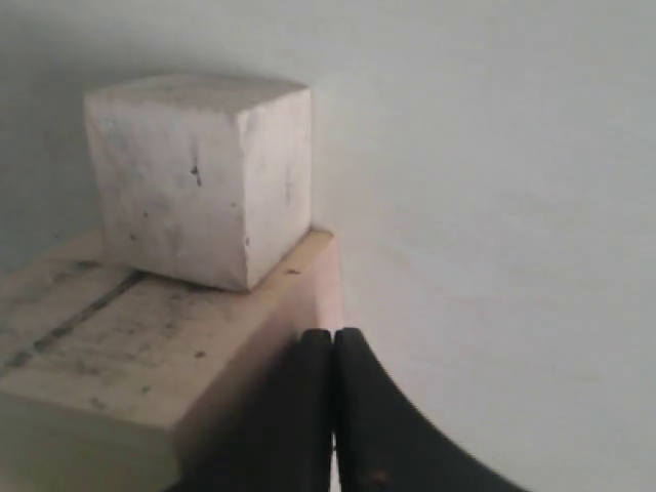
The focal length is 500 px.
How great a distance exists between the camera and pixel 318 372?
0.094 meters

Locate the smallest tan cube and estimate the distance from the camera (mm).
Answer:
(200, 174), 102 mm

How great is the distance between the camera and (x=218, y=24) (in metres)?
0.137

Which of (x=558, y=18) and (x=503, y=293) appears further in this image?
(x=503, y=293)

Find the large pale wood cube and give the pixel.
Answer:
[113,349]

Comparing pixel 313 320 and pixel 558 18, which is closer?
pixel 558 18

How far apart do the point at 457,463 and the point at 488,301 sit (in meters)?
0.078

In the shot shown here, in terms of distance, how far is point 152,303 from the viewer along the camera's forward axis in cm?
10.9

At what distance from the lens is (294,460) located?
6.7cm

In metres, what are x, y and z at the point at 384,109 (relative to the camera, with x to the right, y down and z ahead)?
(0.015, -0.030, 0.129)

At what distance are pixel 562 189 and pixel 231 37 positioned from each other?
0.307 feet

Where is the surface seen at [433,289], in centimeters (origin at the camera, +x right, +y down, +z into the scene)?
(3.0, 1.8, 14.3)

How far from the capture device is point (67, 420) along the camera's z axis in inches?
3.27

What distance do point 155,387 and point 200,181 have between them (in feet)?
0.132

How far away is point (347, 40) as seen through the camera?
4.98 inches

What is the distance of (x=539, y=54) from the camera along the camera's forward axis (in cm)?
11.3

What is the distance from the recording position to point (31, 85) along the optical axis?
168mm

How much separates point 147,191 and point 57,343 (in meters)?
0.034
